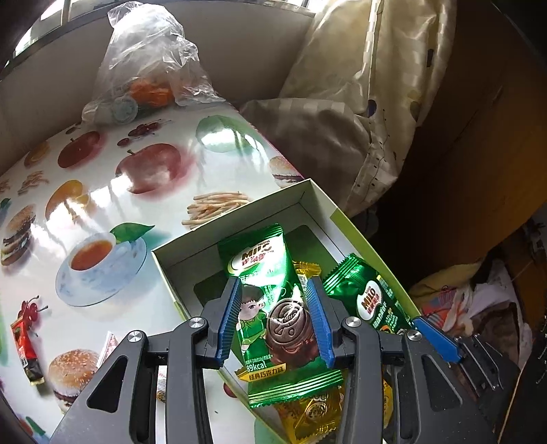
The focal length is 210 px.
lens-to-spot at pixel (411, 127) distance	37.6 centimetres
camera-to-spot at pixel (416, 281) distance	77.5 centimetres
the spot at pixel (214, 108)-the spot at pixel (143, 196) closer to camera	The spot at pixel (143, 196)
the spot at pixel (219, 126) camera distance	26.3 centimetres
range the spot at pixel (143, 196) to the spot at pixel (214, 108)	19.7 centimetres
